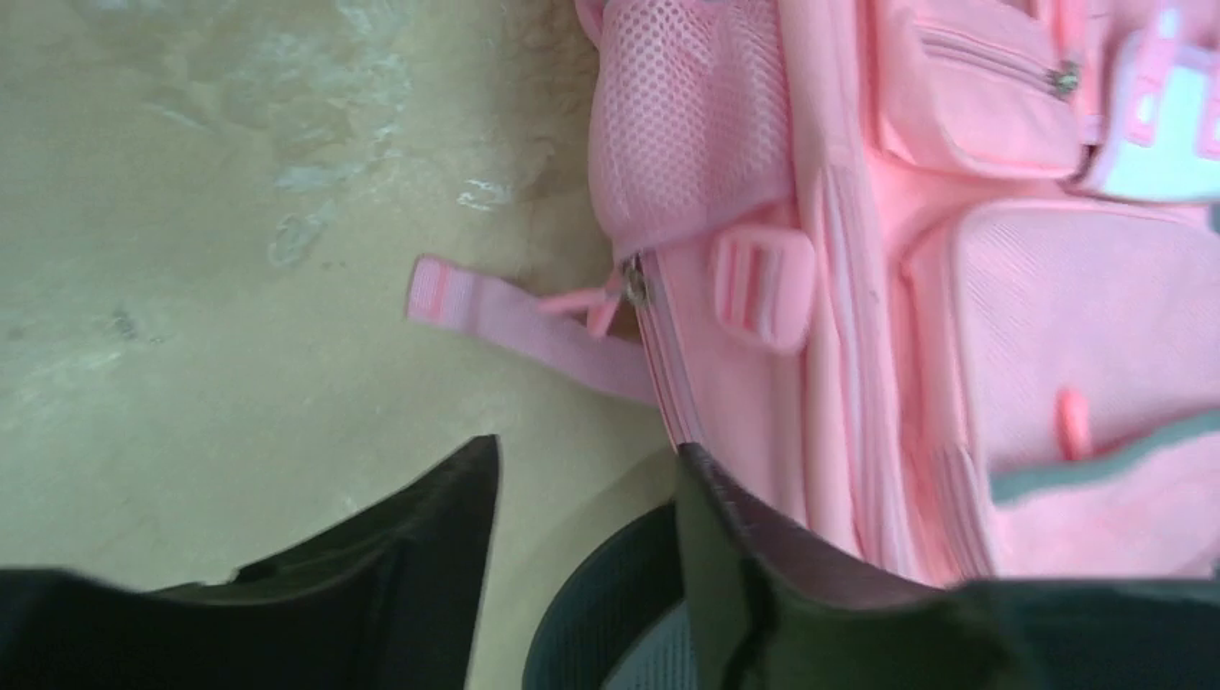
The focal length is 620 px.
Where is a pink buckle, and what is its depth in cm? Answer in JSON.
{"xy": [764, 259], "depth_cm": 17.3}
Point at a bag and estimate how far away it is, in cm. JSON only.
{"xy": [917, 279], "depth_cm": 18.7}
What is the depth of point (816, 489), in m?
0.174
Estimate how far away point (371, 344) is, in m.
0.254
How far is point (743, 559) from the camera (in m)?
0.078
